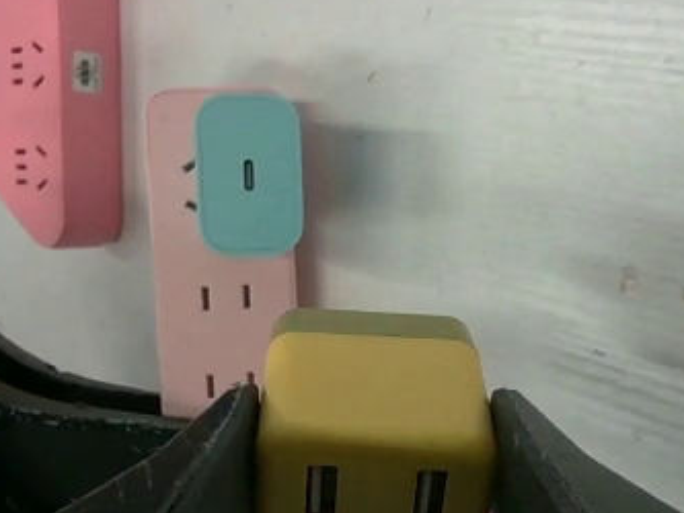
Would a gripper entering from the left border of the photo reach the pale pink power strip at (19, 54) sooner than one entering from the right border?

yes

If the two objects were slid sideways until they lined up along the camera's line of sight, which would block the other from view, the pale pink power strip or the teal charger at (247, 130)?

the teal charger

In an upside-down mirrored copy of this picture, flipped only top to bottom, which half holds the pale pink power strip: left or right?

left

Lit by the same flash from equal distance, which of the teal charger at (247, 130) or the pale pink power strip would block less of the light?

the teal charger

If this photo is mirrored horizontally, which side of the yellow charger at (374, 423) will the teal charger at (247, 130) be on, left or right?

right

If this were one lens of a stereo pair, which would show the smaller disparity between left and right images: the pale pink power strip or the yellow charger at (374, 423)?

the pale pink power strip

